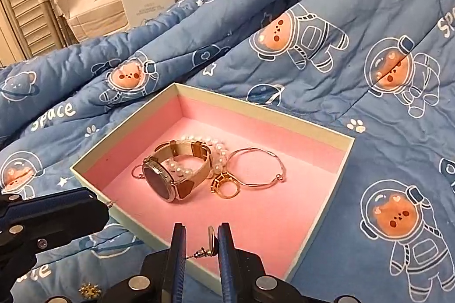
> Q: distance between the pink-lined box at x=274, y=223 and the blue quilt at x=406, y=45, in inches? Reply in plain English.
A string stretched from the pink-lined box at x=274, y=223 to the blue quilt at x=406, y=45 would measure 9.6 inches.
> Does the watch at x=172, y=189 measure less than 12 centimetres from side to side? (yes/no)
yes
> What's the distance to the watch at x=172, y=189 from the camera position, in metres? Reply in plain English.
From the viewpoint of this photo, the watch at x=172, y=189 is 0.222 metres away.
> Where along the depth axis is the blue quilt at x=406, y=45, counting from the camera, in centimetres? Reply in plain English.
From where the picture was taken, the blue quilt at x=406, y=45 is about 21.2 centimetres away.
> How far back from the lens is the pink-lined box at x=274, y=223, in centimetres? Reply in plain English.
The pink-lined box at x=274, y=223 is at a depth of 21.0 centimetres.
